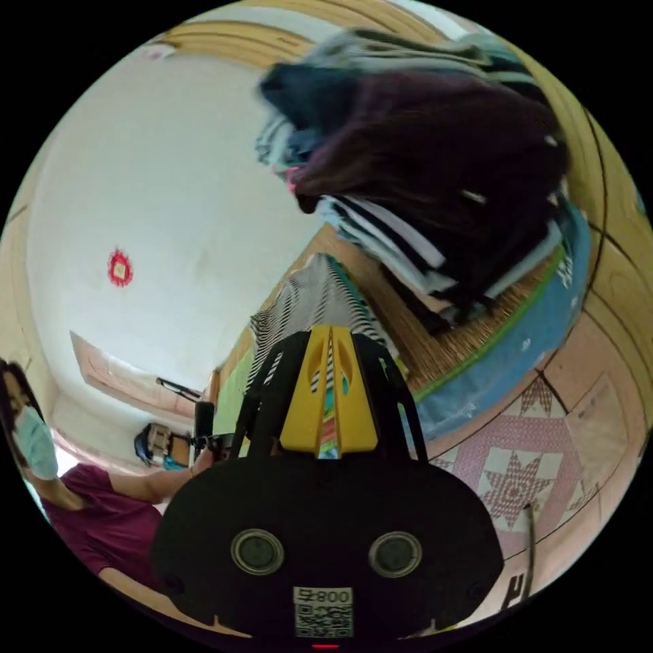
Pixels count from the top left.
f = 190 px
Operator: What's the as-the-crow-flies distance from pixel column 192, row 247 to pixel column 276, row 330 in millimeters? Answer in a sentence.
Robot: The straight-line distance between pixel column 192, row 247 and pixel column 276, row 330 is 1127 millimetres.
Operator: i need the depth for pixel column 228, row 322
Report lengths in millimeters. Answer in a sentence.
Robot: By my estimate, pixel column 228, row 322 is 1504 millimetres from the camera.
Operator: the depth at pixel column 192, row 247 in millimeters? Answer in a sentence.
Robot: Pixel column 192, row 247 sits 1043 millimetres from the camera.
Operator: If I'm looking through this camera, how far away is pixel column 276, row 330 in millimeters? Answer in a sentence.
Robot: Pixel column 276, row 330 sits 496 millimetres from the camera.
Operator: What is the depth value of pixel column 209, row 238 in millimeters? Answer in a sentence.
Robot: The distance between the lens and pixel column 209, row 238 is 1042 millimetres.
